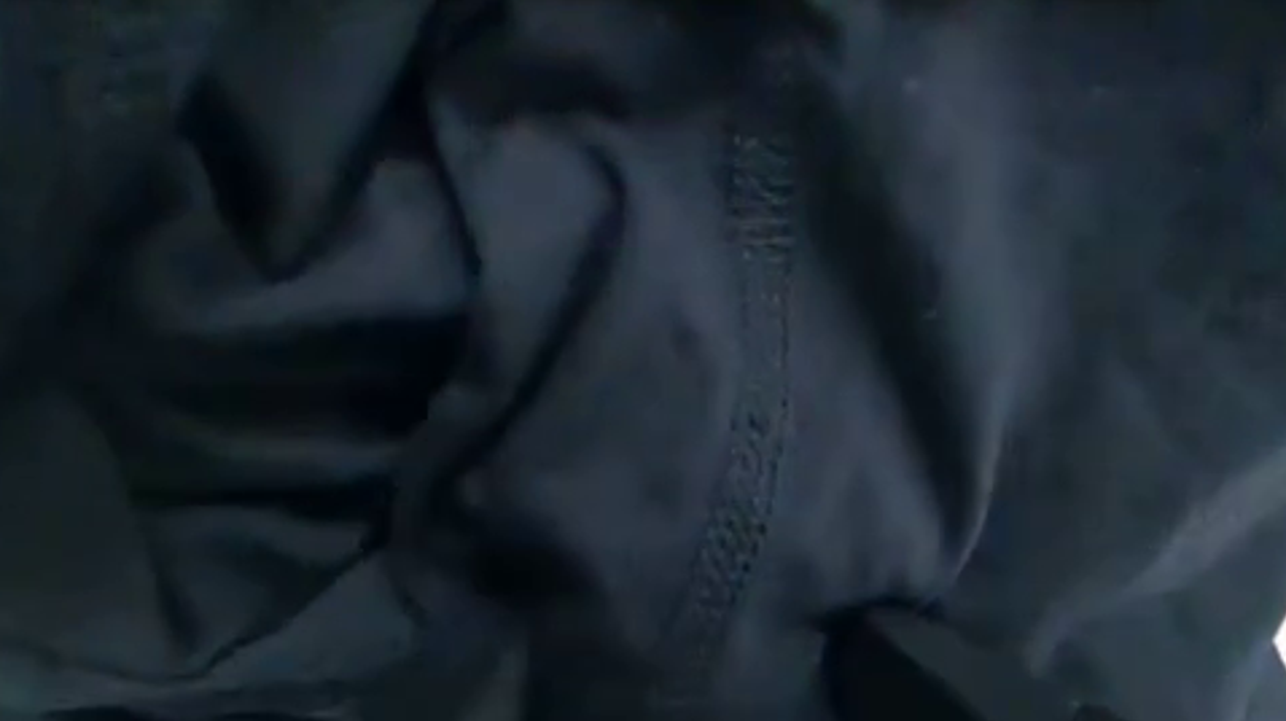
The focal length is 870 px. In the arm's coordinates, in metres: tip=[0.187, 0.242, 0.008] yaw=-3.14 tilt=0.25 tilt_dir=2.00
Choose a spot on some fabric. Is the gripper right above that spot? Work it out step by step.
Fabric: at (735, 528)
Going straight down, the gripper lands at: (697, 622)
Error right in the picture ≈ 0.000 m
Error up in the picture ≈ 0.024 m
Picture right, in the arm's axes = (cos(yaw), sin(yaw)) = (cos(-3.14), sin(-3.14)) = (-1.000, -0.002)
Picture up, in the arm's axes = (-sin(yaw), cos(yaw)) = (0.002, -1.000)
Move = error right * picture right + error up * picture up = 0.000 * (-1.000, -0.002) + 0.024 * (0.002, -1.000) = (0.000, -0.024) m
New position = tip + move = (0.187, 0.242) + (0.000, -0.024) = (0.187, 0.218) m
Distance to move = sqrt(0.000^2 + (-0.024)^2) = 0.024 m
Lined up (within 0.02 m)? 0.024 >= 0.02, so no
